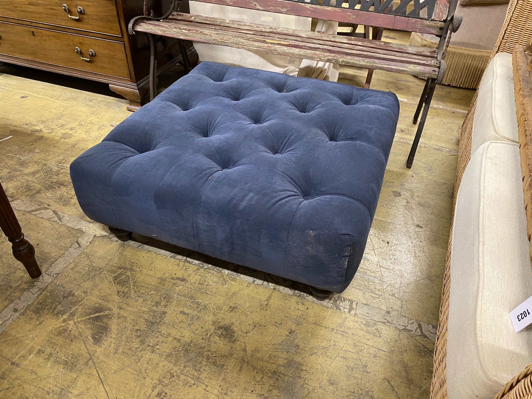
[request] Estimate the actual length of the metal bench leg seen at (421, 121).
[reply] 0.39 meters
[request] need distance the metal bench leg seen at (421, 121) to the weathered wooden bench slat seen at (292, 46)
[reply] 0.63 meters
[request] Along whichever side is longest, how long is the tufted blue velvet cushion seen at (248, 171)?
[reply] 1.00 meters
